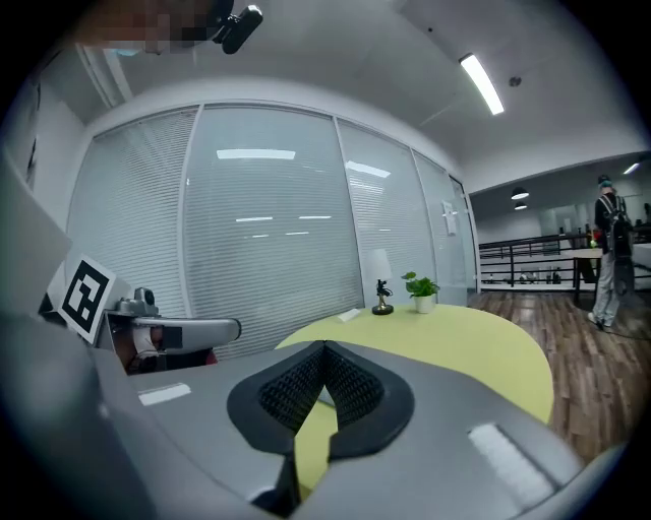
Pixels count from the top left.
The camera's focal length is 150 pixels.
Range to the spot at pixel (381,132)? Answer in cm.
128.8cm
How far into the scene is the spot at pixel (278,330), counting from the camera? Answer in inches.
32.9in
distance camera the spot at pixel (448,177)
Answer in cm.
198.1cm
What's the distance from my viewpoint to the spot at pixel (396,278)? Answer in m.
1.240m
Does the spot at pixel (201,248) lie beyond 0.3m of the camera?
Yes
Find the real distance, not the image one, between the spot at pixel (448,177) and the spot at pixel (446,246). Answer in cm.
134.1cm
